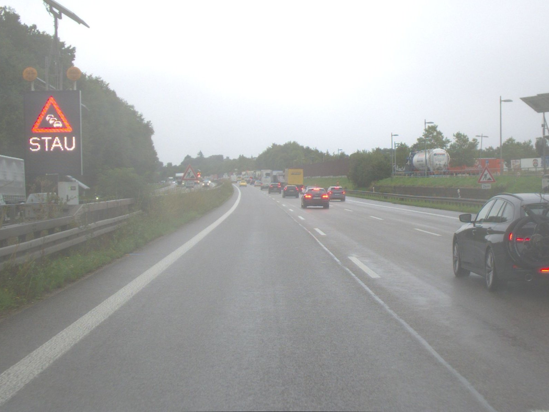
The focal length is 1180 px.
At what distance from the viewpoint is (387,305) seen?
612 inches

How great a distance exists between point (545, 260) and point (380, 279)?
494cm

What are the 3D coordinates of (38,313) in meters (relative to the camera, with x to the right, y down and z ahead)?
(-2.94, 1.32, 14.62)

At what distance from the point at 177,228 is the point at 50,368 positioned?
2981cm

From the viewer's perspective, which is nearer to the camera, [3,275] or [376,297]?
[3,275]

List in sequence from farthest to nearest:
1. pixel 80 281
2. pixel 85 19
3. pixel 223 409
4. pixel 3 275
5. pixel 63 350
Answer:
pixel 85 19 > pixel 80 281 > pixel 3 275 > pixel 63 350 > pixel 223 409

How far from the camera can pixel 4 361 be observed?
406 inches

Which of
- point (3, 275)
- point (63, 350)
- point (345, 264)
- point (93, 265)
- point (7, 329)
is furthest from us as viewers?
point (345, 264)

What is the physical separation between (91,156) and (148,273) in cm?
824

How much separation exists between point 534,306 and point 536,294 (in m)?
0.21

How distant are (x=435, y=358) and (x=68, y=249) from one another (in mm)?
10541

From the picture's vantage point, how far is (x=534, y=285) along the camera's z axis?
15.2 m

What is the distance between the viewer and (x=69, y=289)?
691 inches

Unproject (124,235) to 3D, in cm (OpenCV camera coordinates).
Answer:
(-371, 71, 2905)

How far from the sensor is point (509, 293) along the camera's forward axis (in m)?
15.3

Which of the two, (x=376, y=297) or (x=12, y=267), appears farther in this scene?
(x=376, y=297)

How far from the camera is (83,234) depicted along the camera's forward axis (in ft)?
70.4

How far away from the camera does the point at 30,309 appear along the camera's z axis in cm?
1491

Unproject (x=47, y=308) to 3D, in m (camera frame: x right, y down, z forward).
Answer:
(-2.92, 1.31, 15.14)

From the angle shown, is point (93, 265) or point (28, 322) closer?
point (28, 322)

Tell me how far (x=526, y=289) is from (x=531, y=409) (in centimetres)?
703

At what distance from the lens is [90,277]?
19517 millimetres

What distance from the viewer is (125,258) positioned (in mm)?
24113
